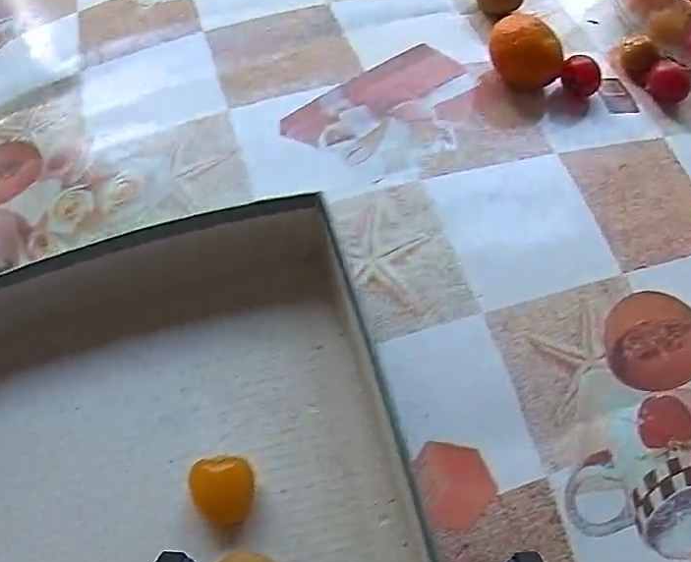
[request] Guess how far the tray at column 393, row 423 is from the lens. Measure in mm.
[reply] 168 mm
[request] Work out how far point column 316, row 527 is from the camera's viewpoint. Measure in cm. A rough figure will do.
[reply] 18 cm
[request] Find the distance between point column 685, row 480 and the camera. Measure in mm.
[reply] 192 mm
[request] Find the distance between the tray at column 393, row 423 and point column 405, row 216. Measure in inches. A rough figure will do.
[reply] 4 in
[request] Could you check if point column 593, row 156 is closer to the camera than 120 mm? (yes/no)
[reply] No
